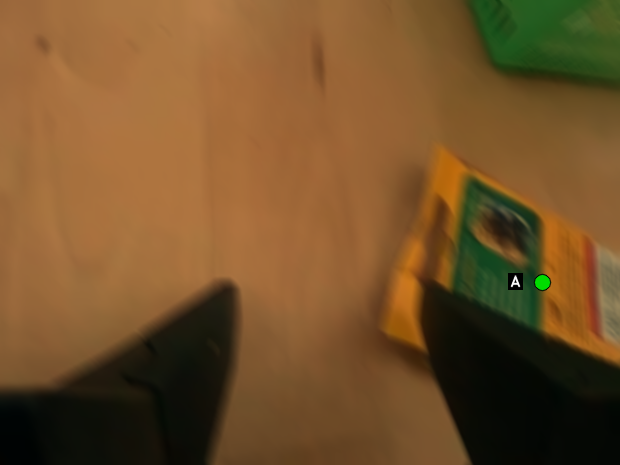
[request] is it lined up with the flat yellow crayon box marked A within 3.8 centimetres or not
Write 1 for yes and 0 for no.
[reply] 0
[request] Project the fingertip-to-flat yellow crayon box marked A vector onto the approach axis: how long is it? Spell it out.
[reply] three centimetres
